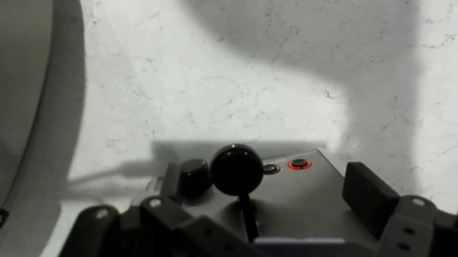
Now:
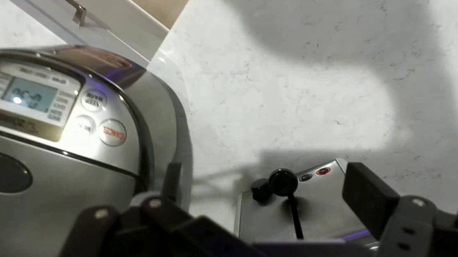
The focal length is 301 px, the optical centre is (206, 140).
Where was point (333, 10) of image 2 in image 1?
out of view
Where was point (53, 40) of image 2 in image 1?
out of view
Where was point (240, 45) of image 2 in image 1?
out of view
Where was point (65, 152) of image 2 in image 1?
out of view
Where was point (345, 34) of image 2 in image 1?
out of view
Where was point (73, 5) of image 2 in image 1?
out of view
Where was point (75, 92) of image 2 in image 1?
out of view
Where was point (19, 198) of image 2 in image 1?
out of view
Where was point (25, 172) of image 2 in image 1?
out of view
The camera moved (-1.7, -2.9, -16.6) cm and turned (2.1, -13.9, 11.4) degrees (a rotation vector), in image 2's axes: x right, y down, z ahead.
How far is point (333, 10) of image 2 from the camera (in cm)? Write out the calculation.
Match in image 1: out of view, so can't triangulate
Depth by eye: about 34.4 cm
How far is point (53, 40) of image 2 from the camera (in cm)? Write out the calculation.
Match in image 1: out of view, so can't triangulate
Depth by eye: about 39.2 cm
